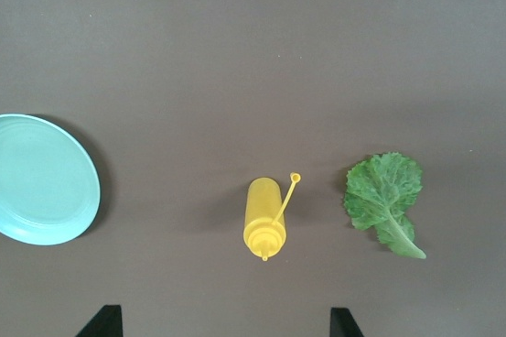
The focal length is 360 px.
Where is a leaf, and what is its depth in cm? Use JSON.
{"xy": [383, 184], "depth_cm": 49.6}
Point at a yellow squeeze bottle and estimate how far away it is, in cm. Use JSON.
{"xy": [263, 234], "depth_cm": 38.0}
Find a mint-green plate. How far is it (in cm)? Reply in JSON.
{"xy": [27, 176], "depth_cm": 51.6}
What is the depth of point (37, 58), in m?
0.462
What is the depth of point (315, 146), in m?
0.500
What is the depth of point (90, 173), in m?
0.507
